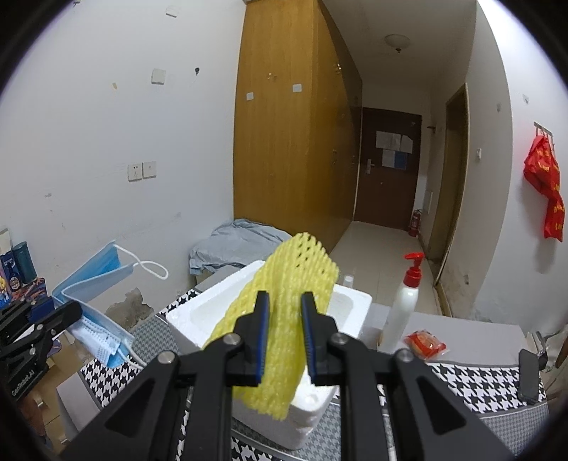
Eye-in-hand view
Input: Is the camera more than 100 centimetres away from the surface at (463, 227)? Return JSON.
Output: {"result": true}
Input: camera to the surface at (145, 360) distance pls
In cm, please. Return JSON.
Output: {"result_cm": 29}
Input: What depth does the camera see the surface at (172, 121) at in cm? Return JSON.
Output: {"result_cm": 95}
